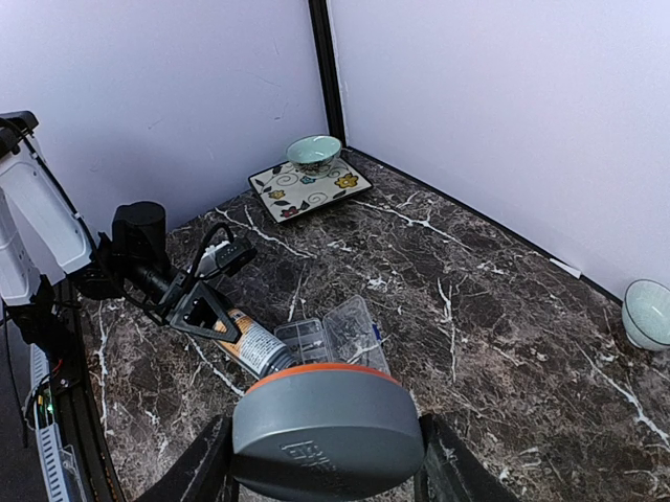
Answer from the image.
**how far away is the point at (477, 331) from the camera in this shot
A rough figure will do.**
444 mm or so.

**Work out how far the point at (276, 392) is from the camera's viewpoint. A rough figure will do.**
It's 77 mm away.

**Range to the point at (112, 423)? A rough figure will do.**
Roughly 402 mm.

**Order the point at (604, 313) and the point at (628, 138) by distance to the camera: which is closest?**
The nearer one is the point at (628, 138).

**400 mm — is the point at (381, 147) closer than that to the camera?**
no

**How far does the point at (462, 251) lie from the point of view of this shot? A rough figure will do.**
Roughly 556 mm from the viewpoint.

